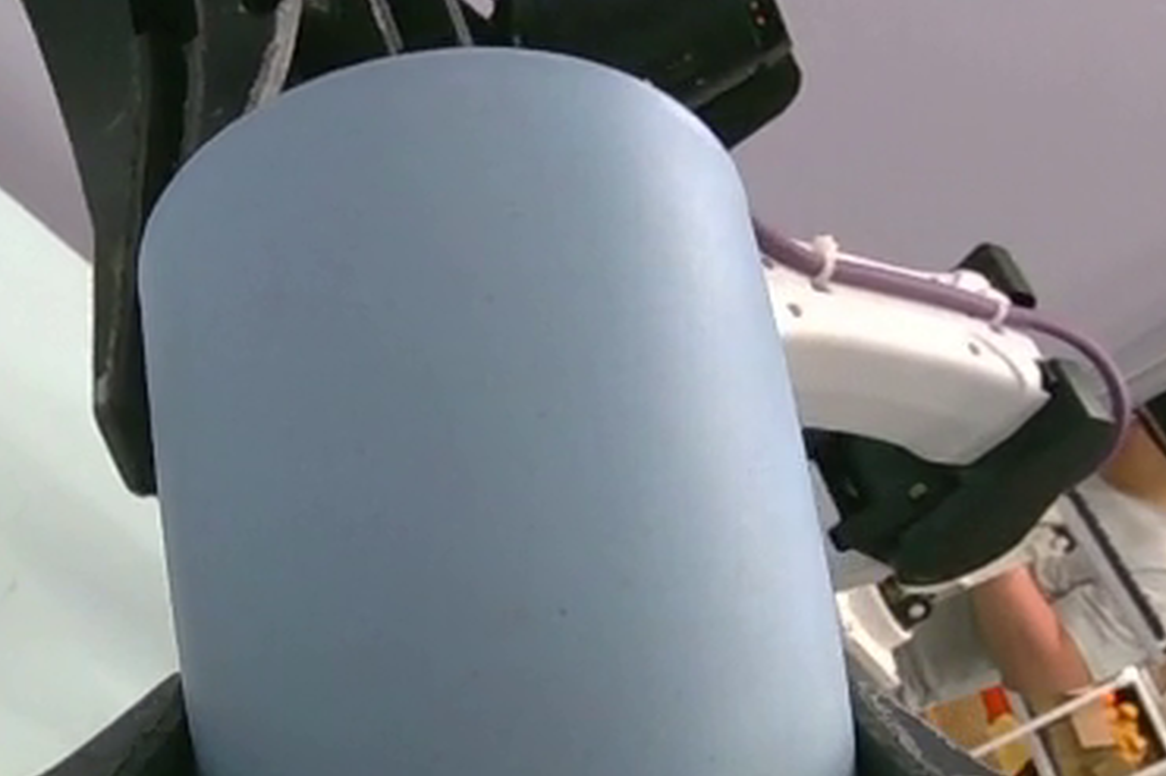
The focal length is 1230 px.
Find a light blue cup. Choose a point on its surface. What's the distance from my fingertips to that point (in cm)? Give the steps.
Where the fingertips would meet: at (529, 699), depth ~ 14.9 cm
Light blue cup: at (510, 639), depth ~ 10.7 cm
Forward = object depth - fingertip depth = 10.7 - 14.9 = -4.2 cm
Right of the fingertips ~ -0.1 cm
Down from the fingertips ~ -1.0 cm
Straight-line distance = sqrt(forward**2 + right**2 + down**2) = sqrt((-4.2)**2 + (-0.1)**2 + (-1.0)**2) = 4.3 cm
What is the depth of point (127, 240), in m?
0.179
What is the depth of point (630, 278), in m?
0.121
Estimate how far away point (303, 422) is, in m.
0.115
